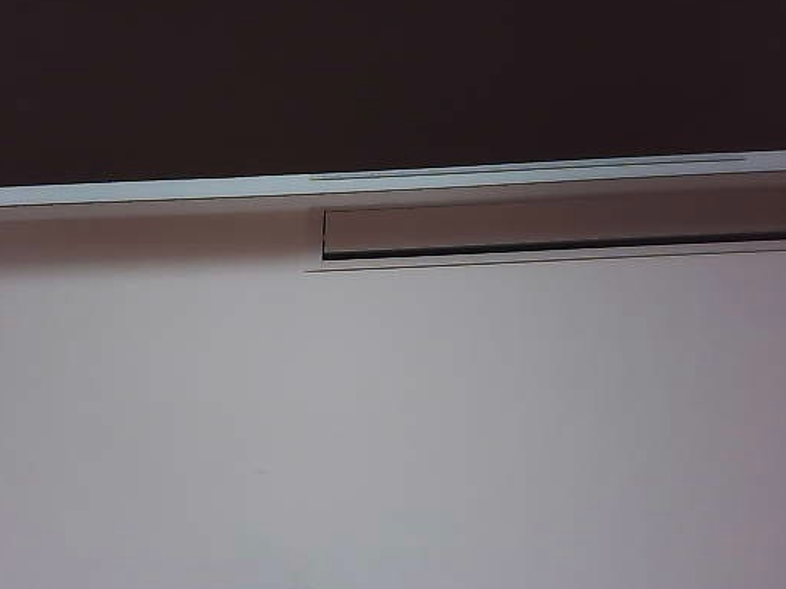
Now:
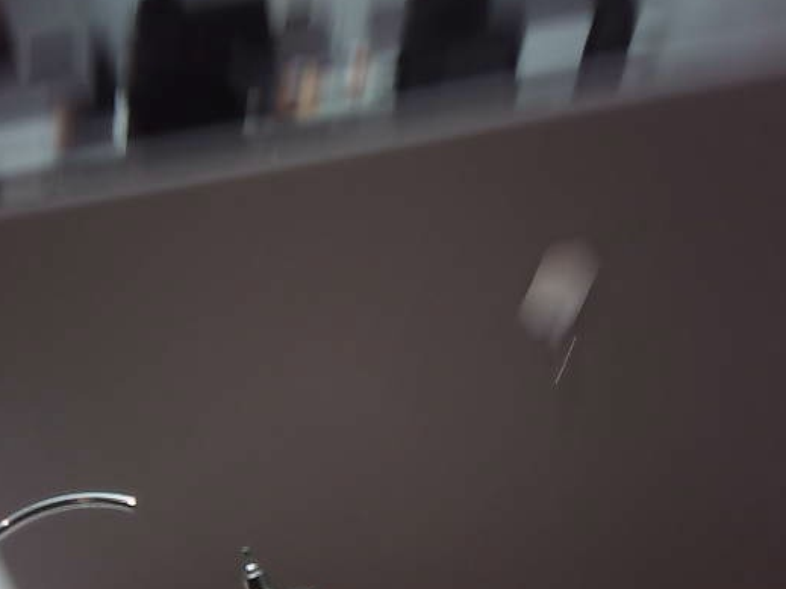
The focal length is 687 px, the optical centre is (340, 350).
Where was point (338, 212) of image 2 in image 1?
out of view
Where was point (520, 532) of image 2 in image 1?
[279, 74]
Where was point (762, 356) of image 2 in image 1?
out of view
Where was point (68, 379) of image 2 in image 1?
out of view
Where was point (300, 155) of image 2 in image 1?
out of view
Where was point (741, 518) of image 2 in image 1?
[442, 68]
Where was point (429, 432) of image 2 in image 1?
out of view
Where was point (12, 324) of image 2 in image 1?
out of view
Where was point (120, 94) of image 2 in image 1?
out of view
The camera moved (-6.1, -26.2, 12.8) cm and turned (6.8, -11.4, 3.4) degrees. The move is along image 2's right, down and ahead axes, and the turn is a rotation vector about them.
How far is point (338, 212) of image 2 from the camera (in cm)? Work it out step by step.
Match in image 1: out of view, so can't triangulate
Depth ≈ 35.4 cm
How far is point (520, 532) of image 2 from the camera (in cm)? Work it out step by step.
Match in image 1: (279, 74)
Lens distortion: small
Corrected for the turn = (279, 74) rotated by (-6.8, 11.4, -3.4) degrees = (403, 165)
Shift in y = 165 - 532 = -367 px
Pixels from centre = 165 - 350 = -185 px
Depth = (focal length × move down - pixels from centre × move ahead) / shift = (687 × (-26.2) - (-185) × 12.8) / (-367) = (-17999.4 - (-2368)) / (-367) = -15631.4 / (-367) = 42.6 cm
